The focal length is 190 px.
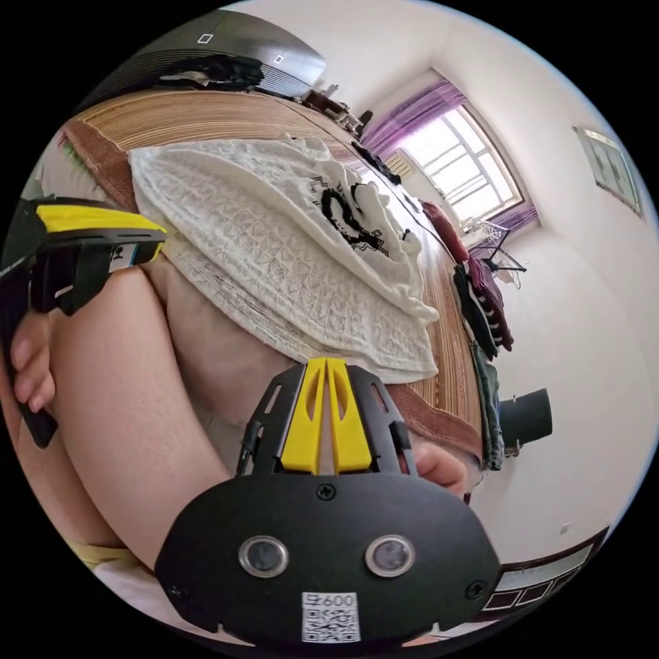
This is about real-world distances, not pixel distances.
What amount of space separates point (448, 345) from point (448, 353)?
0.04 meters

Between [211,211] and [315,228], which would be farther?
[315,228]

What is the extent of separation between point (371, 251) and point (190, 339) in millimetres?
346

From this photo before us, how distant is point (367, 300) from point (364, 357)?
0.328 feet

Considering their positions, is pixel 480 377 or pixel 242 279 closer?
pixel 242 279

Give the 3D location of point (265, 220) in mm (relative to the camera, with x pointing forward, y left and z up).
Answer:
(224, 88, 160)

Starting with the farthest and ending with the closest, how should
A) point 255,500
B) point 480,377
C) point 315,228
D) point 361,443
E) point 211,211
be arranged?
point 480,377 → point 315,228 → point 211,211 → point 361,443 → point 255,500

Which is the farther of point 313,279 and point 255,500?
point 313,279

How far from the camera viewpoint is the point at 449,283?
0.82 metres

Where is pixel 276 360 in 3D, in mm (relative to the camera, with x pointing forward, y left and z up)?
(194, 55, -21)

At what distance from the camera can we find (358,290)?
1.006ft

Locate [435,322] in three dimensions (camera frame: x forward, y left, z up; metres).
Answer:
(0.539, -0.322, 0.053)

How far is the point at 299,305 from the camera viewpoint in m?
0.23

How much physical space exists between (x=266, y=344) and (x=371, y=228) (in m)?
0.37

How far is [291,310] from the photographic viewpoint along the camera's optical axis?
0.705ft

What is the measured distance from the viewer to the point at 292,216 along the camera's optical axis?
0.810 feet

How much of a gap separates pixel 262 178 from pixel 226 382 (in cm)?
28.0

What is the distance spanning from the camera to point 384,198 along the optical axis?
418 mm

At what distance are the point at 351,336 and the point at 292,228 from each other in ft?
0.58

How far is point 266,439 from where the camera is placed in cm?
6.5

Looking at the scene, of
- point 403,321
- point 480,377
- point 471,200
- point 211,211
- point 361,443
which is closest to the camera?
point 361,443

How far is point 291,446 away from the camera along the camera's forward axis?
64 mm

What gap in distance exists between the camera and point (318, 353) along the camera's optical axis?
0.23m
